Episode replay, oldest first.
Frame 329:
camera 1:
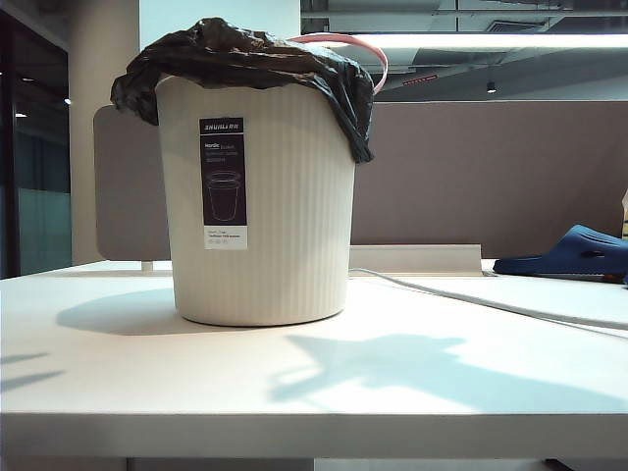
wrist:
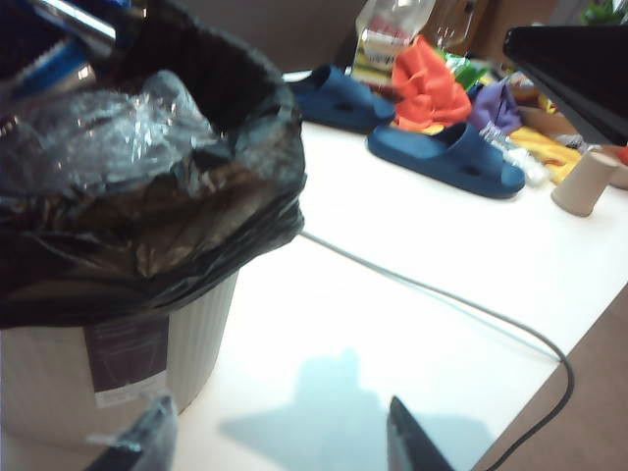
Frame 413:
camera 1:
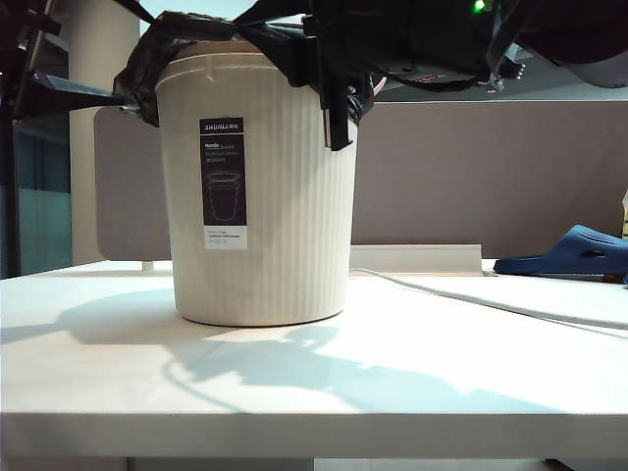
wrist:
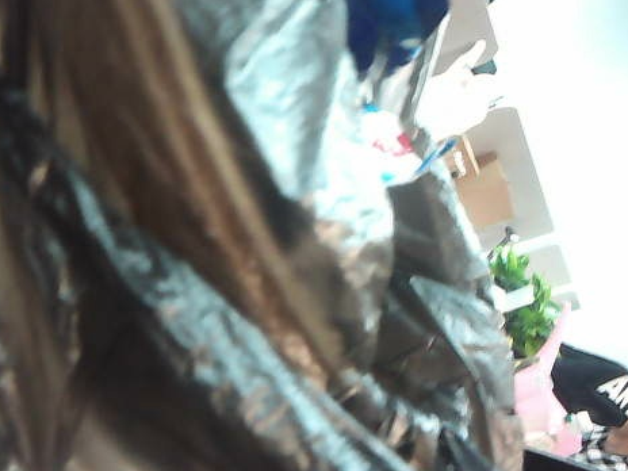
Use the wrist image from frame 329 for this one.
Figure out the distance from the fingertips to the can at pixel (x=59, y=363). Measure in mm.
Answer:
200 mm.
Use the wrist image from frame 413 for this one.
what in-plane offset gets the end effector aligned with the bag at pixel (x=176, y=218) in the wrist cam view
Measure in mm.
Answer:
8 mm left, 29 mm up.
